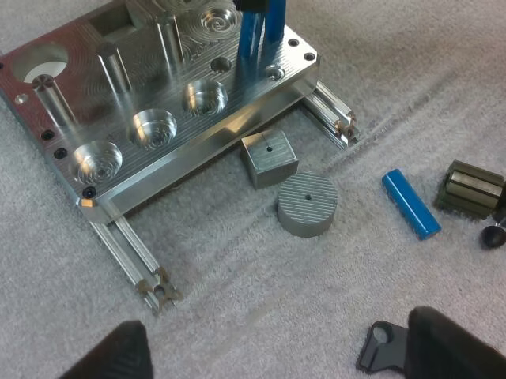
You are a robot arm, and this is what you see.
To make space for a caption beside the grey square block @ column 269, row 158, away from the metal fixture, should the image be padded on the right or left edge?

right

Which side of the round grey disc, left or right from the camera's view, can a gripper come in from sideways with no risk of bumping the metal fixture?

right

